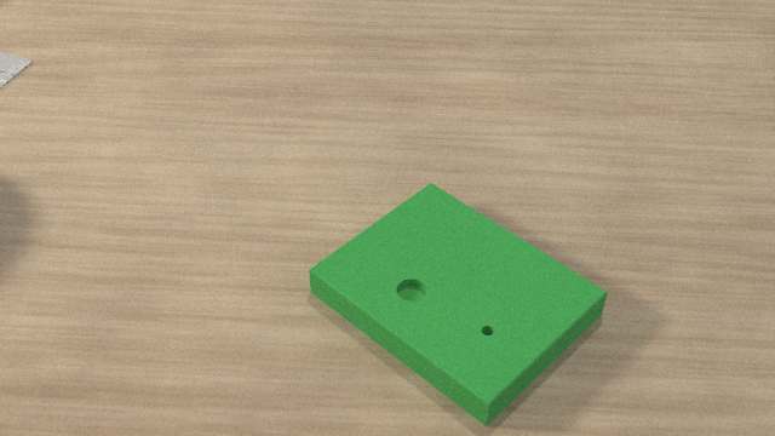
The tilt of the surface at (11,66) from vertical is 90 deg.
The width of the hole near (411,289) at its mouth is 1 cm.
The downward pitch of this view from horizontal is 44 deg.
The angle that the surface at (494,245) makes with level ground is 0 deg.
